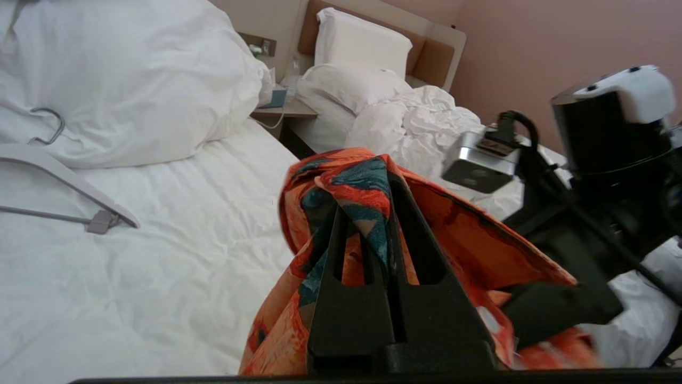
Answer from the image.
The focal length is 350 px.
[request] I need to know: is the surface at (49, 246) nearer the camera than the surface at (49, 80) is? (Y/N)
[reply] Y
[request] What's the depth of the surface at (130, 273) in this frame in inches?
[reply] About 22.0 in
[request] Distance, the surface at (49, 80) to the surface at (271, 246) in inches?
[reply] About 22.0 in
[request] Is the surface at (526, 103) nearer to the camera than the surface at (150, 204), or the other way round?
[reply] The surface at (150, 204)
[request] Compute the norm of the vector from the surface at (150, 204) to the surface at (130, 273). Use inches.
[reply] About 7.8 in
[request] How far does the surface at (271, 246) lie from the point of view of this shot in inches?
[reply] About 27.3 in
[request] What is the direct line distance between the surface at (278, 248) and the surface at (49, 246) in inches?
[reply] About 14.8 in
